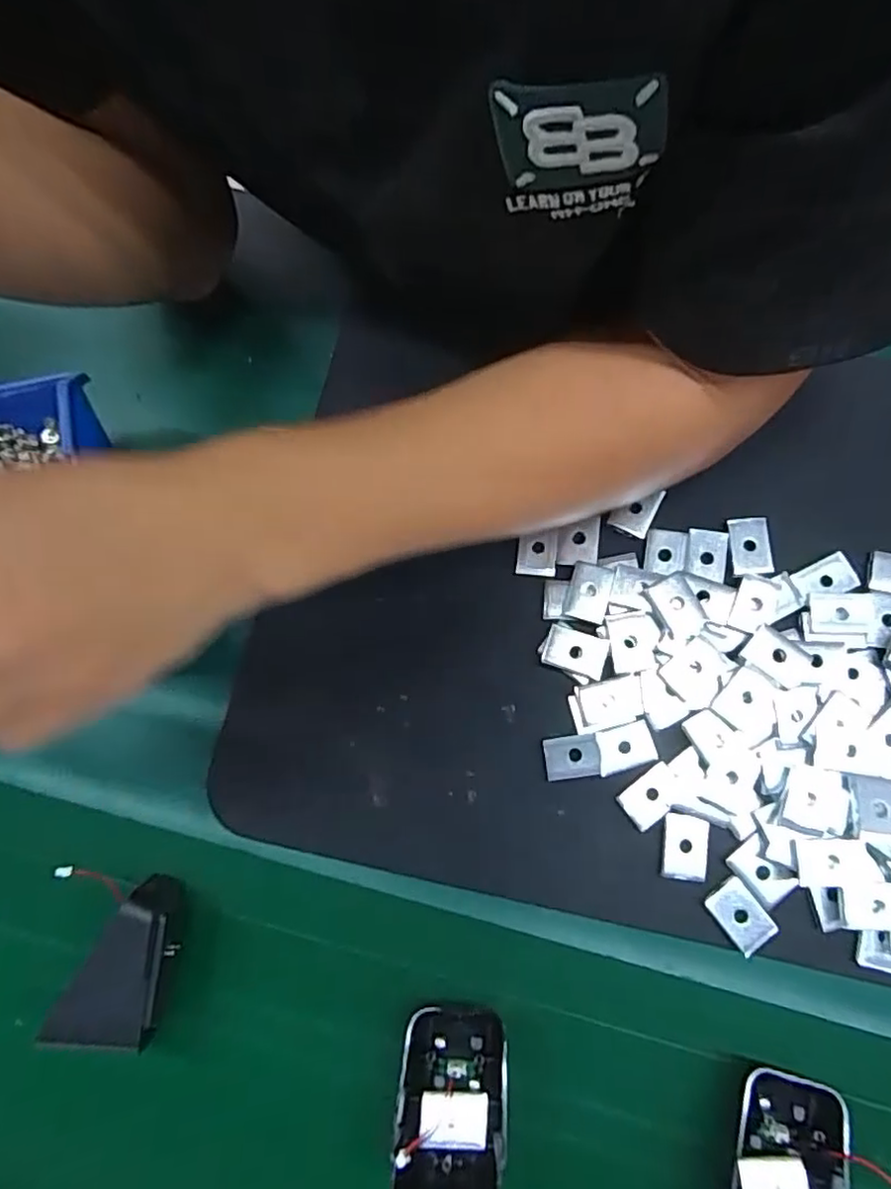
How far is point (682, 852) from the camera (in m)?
0.284
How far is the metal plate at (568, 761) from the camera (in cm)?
29.5
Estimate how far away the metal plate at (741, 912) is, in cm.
28.2
